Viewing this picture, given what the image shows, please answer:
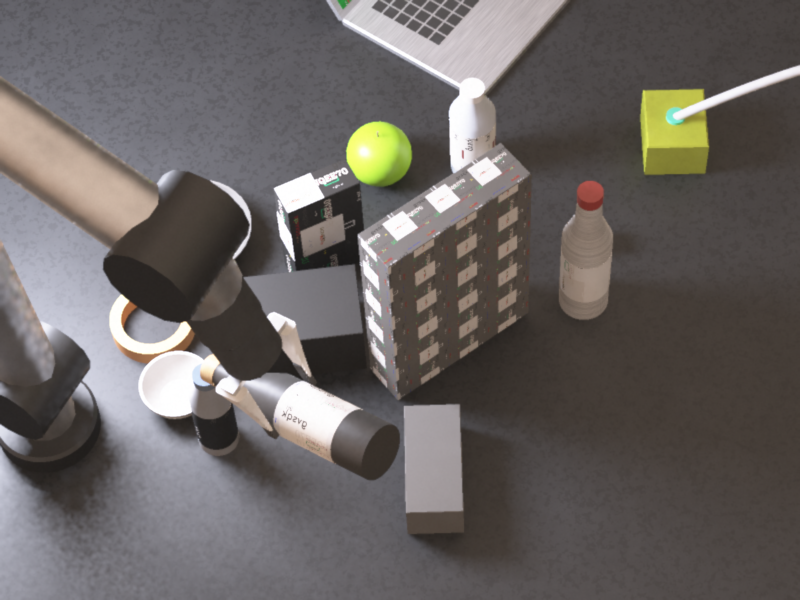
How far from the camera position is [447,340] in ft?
8.482

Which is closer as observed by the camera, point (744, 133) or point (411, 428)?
point (411, 428)

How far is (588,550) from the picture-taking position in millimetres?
2504

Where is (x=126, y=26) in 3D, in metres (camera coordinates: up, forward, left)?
(0.366, 2.932, 0.366)

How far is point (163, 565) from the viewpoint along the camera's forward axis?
251.3cm

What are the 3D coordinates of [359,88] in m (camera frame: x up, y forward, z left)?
(0.277, 2.863, 0.053)

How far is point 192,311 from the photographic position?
1.946m

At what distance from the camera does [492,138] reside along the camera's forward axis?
2.720 meters

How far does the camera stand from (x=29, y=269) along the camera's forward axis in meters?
2.734

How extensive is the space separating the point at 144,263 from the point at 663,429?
87.6cm

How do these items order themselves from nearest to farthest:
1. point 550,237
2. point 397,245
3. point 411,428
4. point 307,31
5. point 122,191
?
point 122,191 < point 397,245 < point 411,428 < point 550,237 < point 307,31

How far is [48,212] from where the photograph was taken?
9.114 ft

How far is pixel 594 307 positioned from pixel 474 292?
0.183 m

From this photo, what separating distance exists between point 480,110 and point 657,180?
26.1 centimetres

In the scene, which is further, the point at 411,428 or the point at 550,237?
the point at 550,237

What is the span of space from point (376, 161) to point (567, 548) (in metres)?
0.551

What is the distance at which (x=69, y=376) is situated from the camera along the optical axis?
249.5 centimetres
